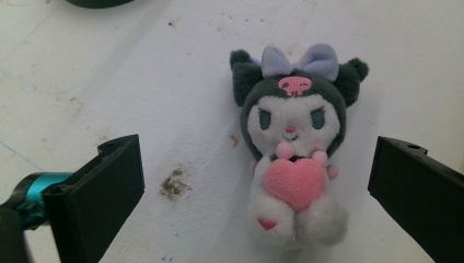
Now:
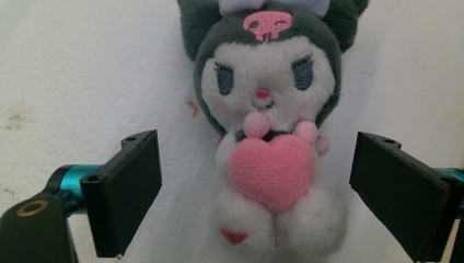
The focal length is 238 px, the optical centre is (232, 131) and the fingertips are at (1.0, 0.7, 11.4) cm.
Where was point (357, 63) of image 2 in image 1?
[362, 113]
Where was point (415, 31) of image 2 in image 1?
[408, 93]
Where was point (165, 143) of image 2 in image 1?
[211, 165]
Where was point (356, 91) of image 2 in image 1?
[362, 135]
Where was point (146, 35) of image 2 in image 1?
[202, 85]
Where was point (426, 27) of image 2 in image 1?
[417, 91]
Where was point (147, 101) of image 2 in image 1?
[199, 133]
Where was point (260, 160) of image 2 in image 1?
[287, 172]
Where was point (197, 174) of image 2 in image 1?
[234, 191]
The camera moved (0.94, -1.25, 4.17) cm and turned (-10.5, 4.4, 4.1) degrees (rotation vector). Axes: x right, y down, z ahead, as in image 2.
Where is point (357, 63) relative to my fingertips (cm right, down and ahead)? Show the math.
Same point in image 1: (362, 113)
Lens distortion: small
Corrected for the turn = (362, 113) rotated by (10.5, -4.4, -4.1) degrees = (340, 61)
Disparity in x = 340 - 357 = -17 px
Pixels from centre = 340 - 232 = 108 px
Depth = (focal length * move right - pixels from centre * move ahead) / disparity = (238 * 0.94 - 108 * 4.17) / (-17) = (223.72 - 450.36) / (-17) = -226.64 / (-17) = 13.3 cm
Right of the camera = (x - centre x) * depth / focal length = (357 - 232) * 13.3 / 238 = 7.0 cm
Down from the camera = (y - centre y) * depth / focal length = (63 - 131) * 13.3 / 238 = -3.8 cm
From the fingertips = (right, down, depth) - fingertips = (7.0, -3.8, 13.3) - (1.0, 0.7, 11.4) = (6.0, -4.5, 1.9) cm
Would the fingertips close on that exact spot? no
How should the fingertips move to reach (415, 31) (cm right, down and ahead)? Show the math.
Same point in image 1: (408, 93)
Lens distortion: small
Corrected for the turn = (408, 93) rotated by (10.5, -4.4, -4.1) degrees = (385, 38)
Disparity in x = 385 - 415 = -30 px
Pixels from centre = 385 - 232 = 153 px
Depth = (focal length * move right - pixels from centre * move ahead) / disparity = (238 * 0.94 - 153 * 4.17) / (-30) = (223.72 - 638.01) / (-30) = -414.29 / (-30) = 13.8 cm
Right of the camera = (x - centre x) * depth / focal length = (415 - 232) * 13.8 / 238 = 10.6 cm
Down from the camera = (y - centre y) * depth / focal length = (31 - 131) * 13.8 / 238 = -5.8 cm
From the fingertips = (right, down, depth) - fingertips = (10.6, -5.8, 13.8) - (1.0, 0.7, 11.4) = (9.6, -6.5, 2.4) cm
Would the fingertips close on that exact spot? no
